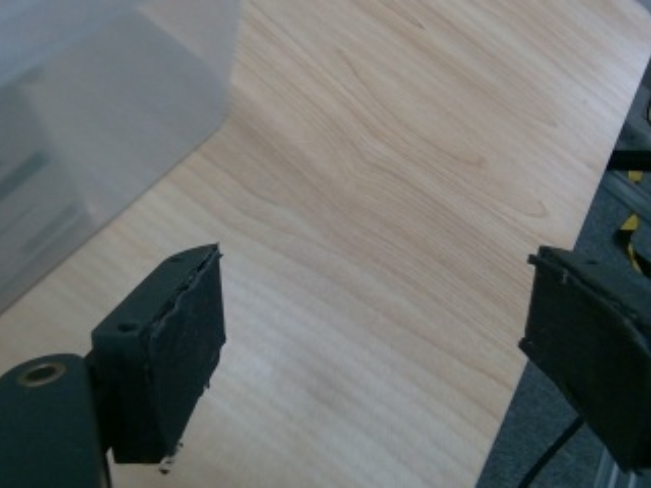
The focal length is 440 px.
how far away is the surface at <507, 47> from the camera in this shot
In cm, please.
The depth is 27.3 cm.
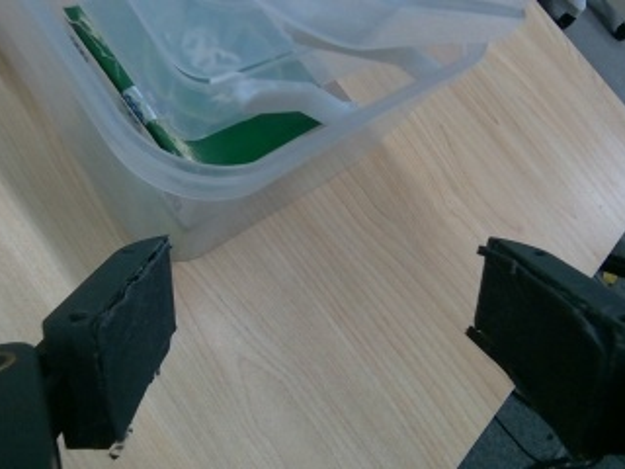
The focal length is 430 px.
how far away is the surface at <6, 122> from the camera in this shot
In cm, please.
The depth is 20.1 cm.
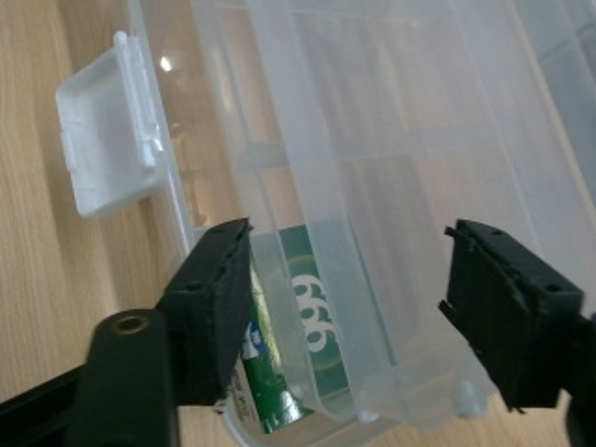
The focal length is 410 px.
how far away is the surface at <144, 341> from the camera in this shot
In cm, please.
The depth is 6.4 cm.
